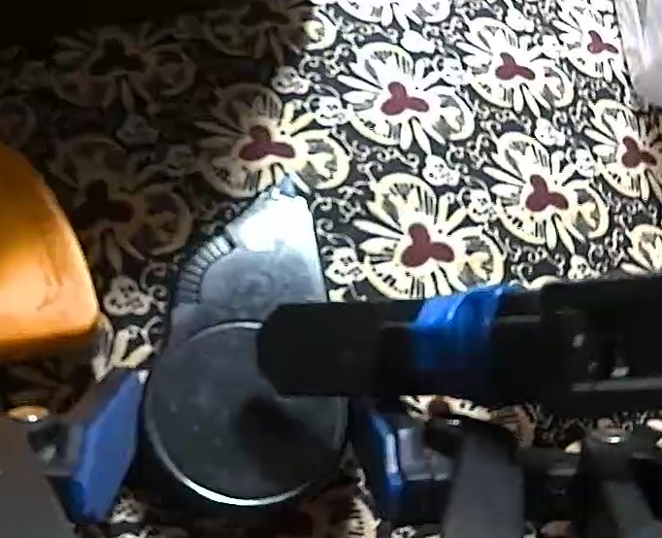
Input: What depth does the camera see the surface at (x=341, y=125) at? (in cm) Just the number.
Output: 20.4
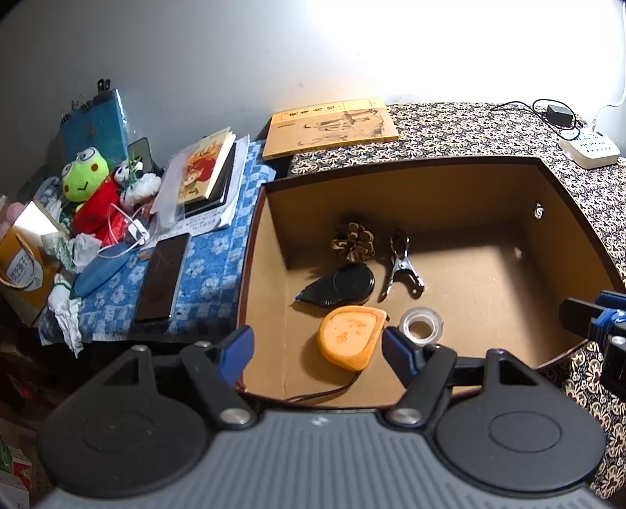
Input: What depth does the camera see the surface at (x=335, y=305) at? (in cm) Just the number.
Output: 29.9
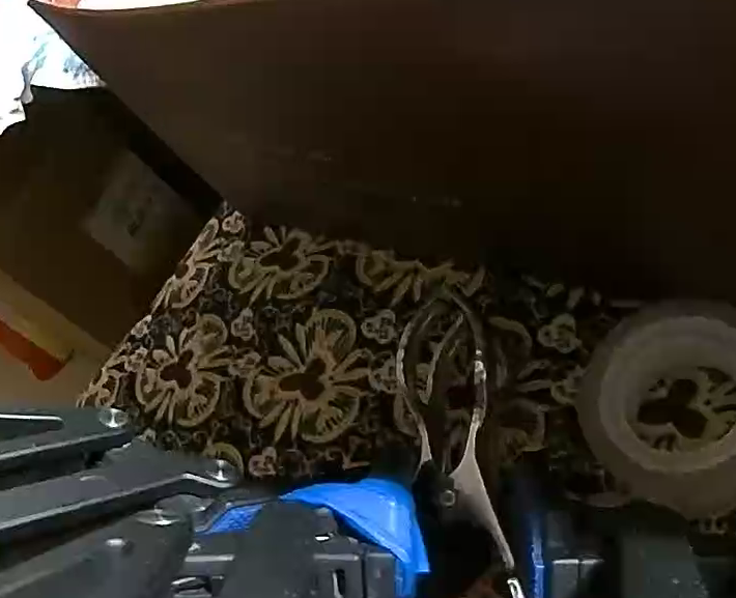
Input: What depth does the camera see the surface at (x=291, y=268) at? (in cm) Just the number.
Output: 24.2
